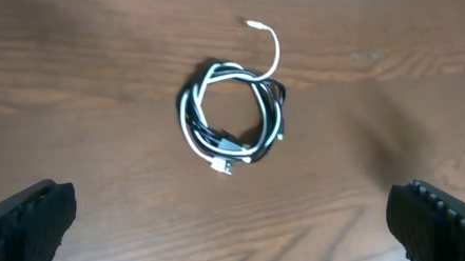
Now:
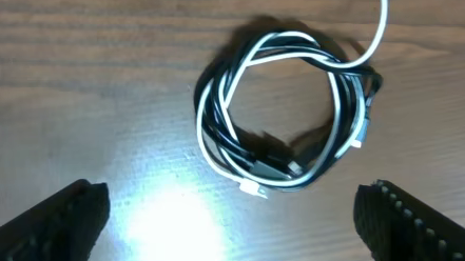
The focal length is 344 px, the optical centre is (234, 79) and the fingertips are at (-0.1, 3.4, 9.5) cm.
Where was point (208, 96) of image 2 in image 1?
[187, 100]
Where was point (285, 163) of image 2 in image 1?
[239, 143]
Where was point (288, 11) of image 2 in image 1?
[224, 56]
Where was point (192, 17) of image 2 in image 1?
[170, 55]
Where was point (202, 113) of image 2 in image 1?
[184, 111]
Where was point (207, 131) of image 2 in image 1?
[188, 121]
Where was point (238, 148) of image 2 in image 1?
[209, 132]
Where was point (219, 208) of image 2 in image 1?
[198, 186]
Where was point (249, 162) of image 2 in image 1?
[217, 140]
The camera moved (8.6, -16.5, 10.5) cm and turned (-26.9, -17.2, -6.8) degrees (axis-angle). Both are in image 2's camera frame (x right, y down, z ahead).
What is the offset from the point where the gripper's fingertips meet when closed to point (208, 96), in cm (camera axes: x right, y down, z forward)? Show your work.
In image 1: (187, 100)
Lens distortion: small
With the camera's turn undone = (187, 100) rotated by (26.9, 17.2, 6.8) degrees = (301, -71)
Parallax in y = -71 - 96 = -167 px
Pixels from centre = -71 - 79 = -150 px
Depth = (focal length × move down - pixels from centre × move ahead) / parallax = (344 × (-16.5) - (-150) × 10.5) / (-167) = (-5676 - (-1575)) / (-167) = -4101 / (-167) = 24.6 cm
Right of the camera = (x - centre x) × depth / focal length = (208 - 234) × 24.6 / 344 = -1.9 cm
Down from the camera = (y - centre y) × depth / focal length = (96 - 79) × 24.6 / 344 = 1.2 cm
Offset = (right, down, depth) - fingertips = (-1.9, 1.2, 24.6) - (-0.1, 3.4, 9.5) = (-1.8, -2.2, 15.1) cm
Between the fingers? no
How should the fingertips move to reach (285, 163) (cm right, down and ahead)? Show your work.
In image 1: (239, 143)
Lens distortion: small
With the camera's turn undone = (239, 143) rotated by (26.9, 17.2, 6.8) degrees = (351, -17)
Parallax in y = -17 - 163 = -180 px
Pixels from centre = -17 - 79 = -96 px
Depth = (focal length × move down - pixels from centre × move ahead) / parallax = (344 × (-16.5) - (-96) × 10.5) / (-180) = (-5676 - (-1008)) / (-180) = -4668 / (-180) = 25.9 cm
Right of the camera = (x - centre x) × depth / focal length = (285 - 234) × 25.9 / 344 = 3.8 cm
Down from the camera = (y - centre y) × depth / focal length = (163 - 79) × 25.9 / 344 = 6.3 cm
Offset = (right, down, depth) - fingertips = (3.8, 6.3, 25.9) - (-0.1, 3.4, 9.5) = (3.9, 2.9, 16.4) cm
Between the fingers? no
